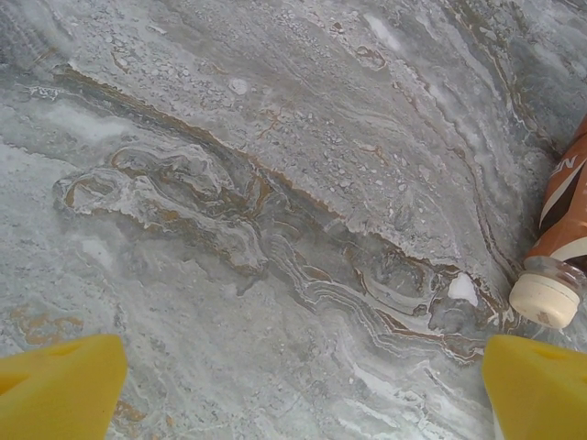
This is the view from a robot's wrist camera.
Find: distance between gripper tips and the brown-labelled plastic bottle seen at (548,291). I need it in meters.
0.175 m
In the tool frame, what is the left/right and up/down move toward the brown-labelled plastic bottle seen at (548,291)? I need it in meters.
0.138 m to the right, 0.050 m down
